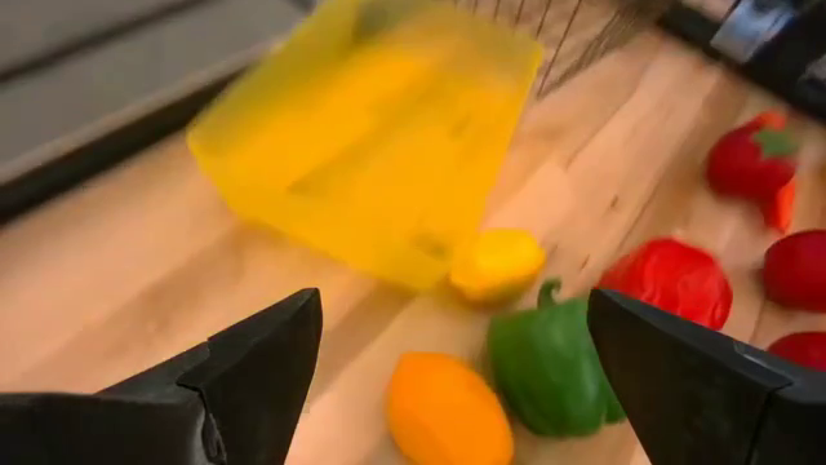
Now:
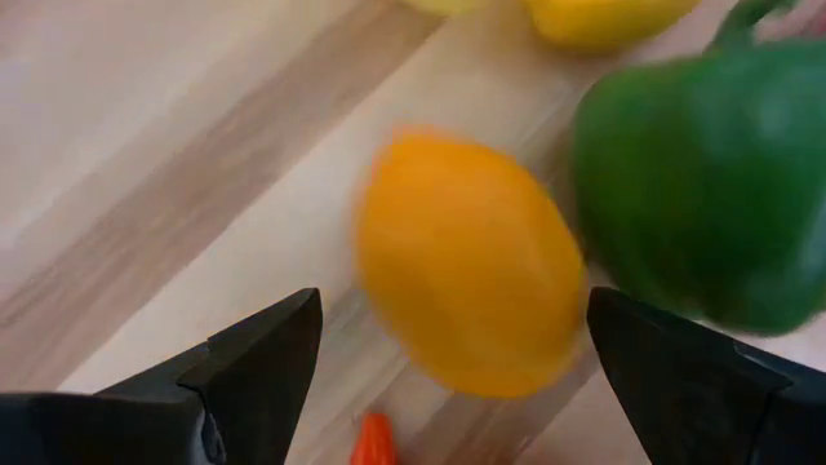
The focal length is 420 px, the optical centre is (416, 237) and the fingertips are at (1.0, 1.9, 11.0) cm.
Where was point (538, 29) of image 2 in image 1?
[465, 296]
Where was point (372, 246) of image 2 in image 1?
[393, 408]
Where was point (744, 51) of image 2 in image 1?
[547, 307]
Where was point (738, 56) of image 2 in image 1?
[542, 311]
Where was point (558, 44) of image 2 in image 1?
[474, 302]
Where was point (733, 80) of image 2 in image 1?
[543, 322]
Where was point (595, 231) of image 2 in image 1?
[504, 388]
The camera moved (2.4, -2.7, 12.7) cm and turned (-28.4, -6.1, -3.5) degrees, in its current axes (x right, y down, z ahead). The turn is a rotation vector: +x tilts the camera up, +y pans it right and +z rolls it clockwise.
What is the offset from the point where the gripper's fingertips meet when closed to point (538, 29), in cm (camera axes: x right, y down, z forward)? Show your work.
Match in image 1: (465, 296)
Lens distortion: too large to triangulate
Depth ~ 14.4 cm
Right of the camera = (x - centre x) * depth / focal length = (538 - 416) * 14.4 / 420 = 4.2 cm
Down from the camera = (y - centre y) * depth / focal length = (29 - 237) * 14.4 / 420 = -7.1 cm
From the fingertips = (right, down, depth) - fingertips = (4.2, -7.1, 14.4) - (1.0, 1.9, 11.0) = (3.2, -9.0, 3.4) cm
Between the fingers? no
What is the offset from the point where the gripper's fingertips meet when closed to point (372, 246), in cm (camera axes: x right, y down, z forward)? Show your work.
Match in image 1: (393, 408)
Lens distortion: small
Without the rotation = (393, 408) rotated by (28.4, 6.1, 3.5) degrees = (435, 191)
Shift in x = 435 - 372 = 63 px
Pixels from centre = 435 - 416 = 19 px
Depth = (focal length * move right - pixels from centre * move ahead) / shift = (420 * 2.4 - 19 * 12.7) / 63 = (1008 - 241.3) / 63 = 766.7 / 63 = 12.2 cm
Right of the camera = (x - centre x) * depth / focal length = (372 - 416) * 12.2 / 420 = -1.3 cm
Down from the camera = (y - centre y) * depth / focal length = (246 - 237) * 12.2 / 420 = 0.3 cm
From the fingertips = (right, down, depth) - fingertips = (-1.3, 0.3, 12.2) - (1.0, 1.9, 11.0) = (-2.3, -1.6, 1.2) cm
Between the fingers? no
